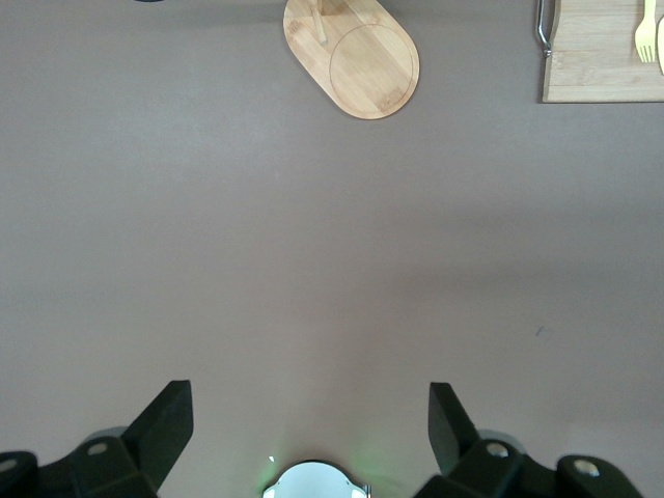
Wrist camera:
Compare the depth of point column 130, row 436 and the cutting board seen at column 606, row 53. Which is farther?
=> the cutting board seen at column 606, row 53
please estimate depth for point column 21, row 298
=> 673 millimetres
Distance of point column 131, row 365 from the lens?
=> 695 millimetres
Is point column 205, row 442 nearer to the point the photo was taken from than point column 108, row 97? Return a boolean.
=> false
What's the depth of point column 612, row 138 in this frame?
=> 595 millimetres
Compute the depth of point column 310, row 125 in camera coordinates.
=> 601 millimetres
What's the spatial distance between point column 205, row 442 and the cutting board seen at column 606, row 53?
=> 889 millimetres
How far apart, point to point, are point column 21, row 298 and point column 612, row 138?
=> 979 millimetres
